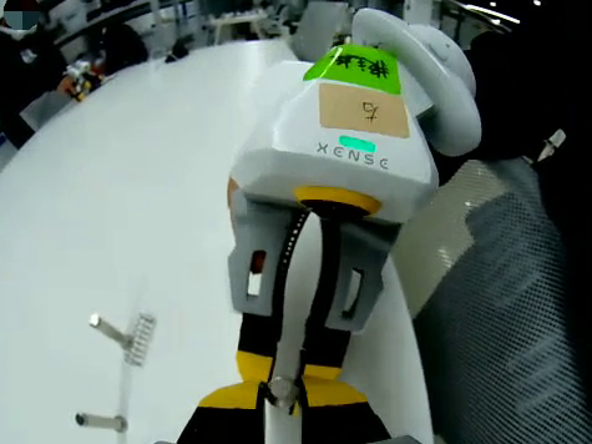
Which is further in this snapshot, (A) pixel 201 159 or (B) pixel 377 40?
(A) pixel 201 159

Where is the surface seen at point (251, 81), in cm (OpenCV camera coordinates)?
(-11.5, -39.3, 65.6)

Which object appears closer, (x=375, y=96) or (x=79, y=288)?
(x=375, y=96)

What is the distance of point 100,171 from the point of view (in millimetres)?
392

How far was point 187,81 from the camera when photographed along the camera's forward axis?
0.712 meters

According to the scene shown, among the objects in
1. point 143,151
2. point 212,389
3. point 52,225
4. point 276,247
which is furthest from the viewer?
point 143,151

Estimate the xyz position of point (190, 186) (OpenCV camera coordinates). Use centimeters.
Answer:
(-14.6, -5.2, 34.7)

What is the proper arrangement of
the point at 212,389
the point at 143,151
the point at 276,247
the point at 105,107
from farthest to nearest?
the point at 105,107
the point at 143,151
the point at 212,389
the point at 276,247

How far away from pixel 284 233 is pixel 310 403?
0.078 metres

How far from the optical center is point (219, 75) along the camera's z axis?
722 mm

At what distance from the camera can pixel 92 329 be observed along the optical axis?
0.662ft

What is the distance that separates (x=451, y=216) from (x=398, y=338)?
1.609 m

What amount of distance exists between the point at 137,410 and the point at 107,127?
26.02 inches

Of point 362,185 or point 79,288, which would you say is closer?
point 362,185

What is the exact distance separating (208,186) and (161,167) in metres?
0.111

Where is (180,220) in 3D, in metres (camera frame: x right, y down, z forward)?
(-0.142, -0.005, 0.304)

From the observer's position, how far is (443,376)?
0.197 metres

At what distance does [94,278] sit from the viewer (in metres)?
0.243

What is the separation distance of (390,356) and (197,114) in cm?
55.6

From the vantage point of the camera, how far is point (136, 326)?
21.1cm

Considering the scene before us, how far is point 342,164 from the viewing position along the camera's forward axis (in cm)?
6.2

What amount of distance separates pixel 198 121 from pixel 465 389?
23.21 inches

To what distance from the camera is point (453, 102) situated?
0.211 feet
